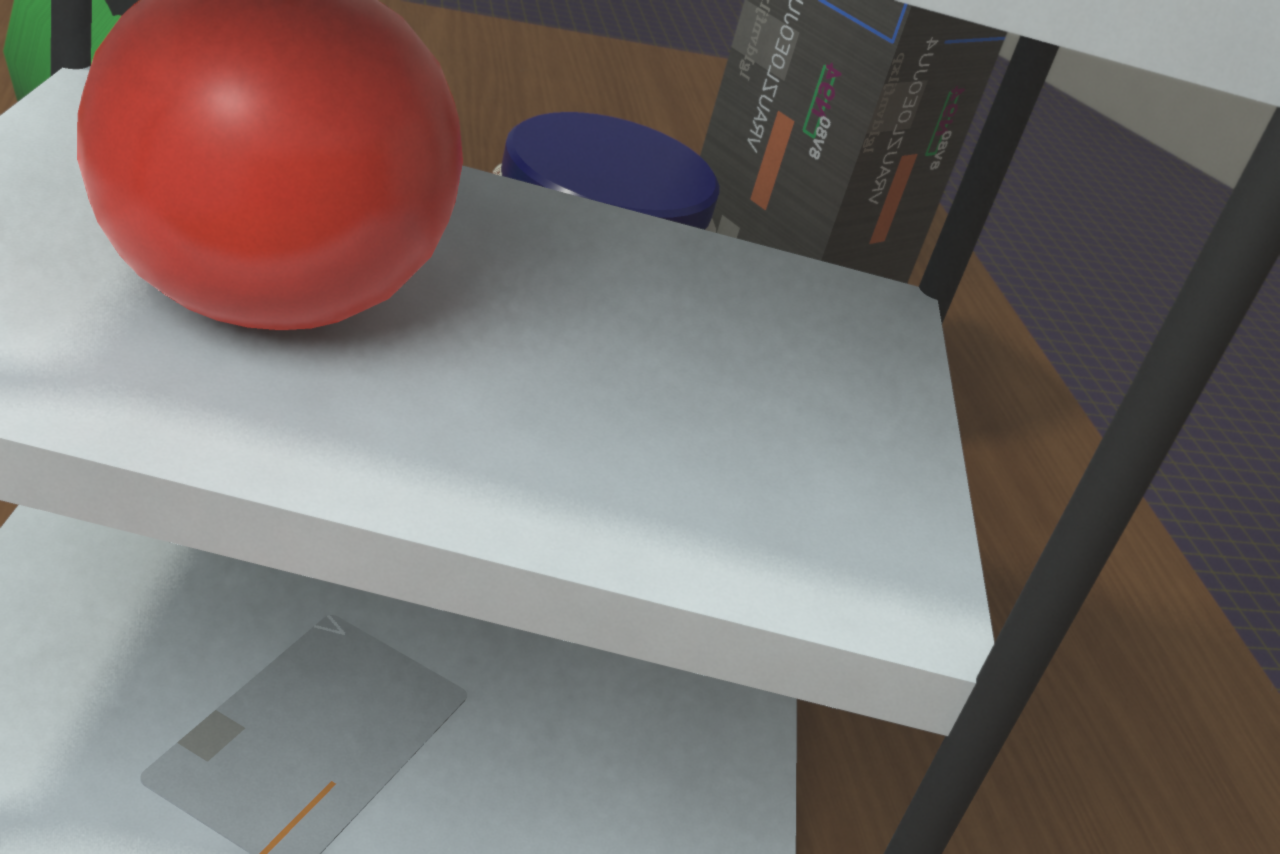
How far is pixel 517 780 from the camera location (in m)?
0.415

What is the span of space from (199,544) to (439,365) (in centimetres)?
7.3

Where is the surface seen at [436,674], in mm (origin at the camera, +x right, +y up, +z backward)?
(-64, -77, -440)

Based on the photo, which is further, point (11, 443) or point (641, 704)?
point (641, 704)

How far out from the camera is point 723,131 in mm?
578

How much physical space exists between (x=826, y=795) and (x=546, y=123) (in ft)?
0.878

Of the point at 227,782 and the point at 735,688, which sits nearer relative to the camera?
the point at 227,782

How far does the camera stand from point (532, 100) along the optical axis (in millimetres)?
869

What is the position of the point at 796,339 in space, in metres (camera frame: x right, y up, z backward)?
(0.042, 0.024, -0.378)

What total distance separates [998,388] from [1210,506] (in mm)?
1467

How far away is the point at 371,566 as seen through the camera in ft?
0.919

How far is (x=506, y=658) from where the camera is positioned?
0.454 m

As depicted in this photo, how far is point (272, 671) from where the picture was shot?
425 mm

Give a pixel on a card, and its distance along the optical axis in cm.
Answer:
[305, 741], 40.7 cm

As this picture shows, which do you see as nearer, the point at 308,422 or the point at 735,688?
the point at 308,422

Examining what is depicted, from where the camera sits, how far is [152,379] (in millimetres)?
297

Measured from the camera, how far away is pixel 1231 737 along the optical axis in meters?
0.534

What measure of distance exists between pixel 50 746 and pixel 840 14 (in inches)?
14.24
